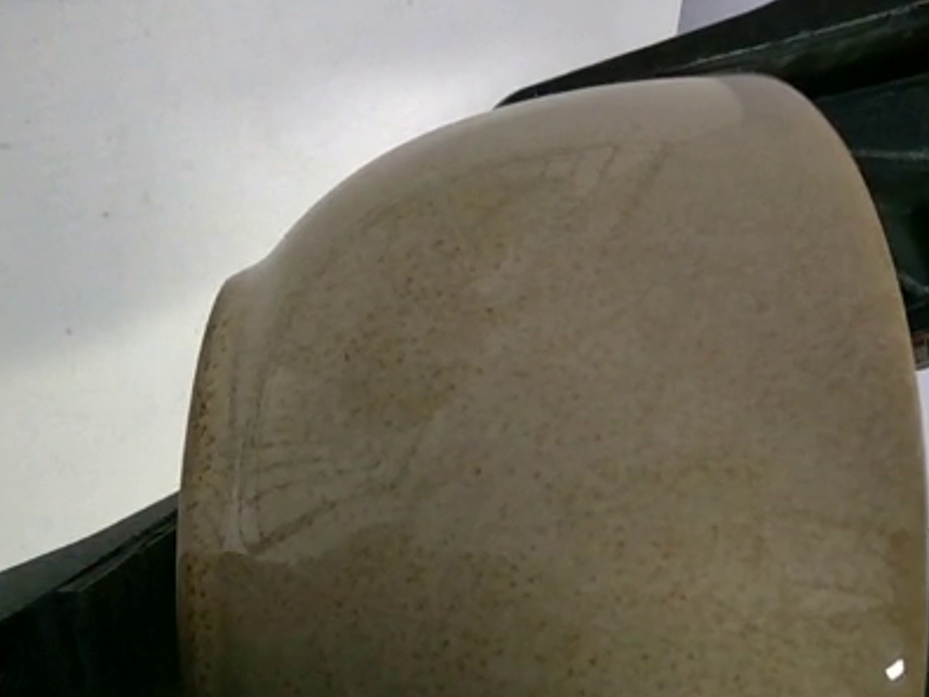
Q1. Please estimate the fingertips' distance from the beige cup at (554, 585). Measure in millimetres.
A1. 74 millimetres.

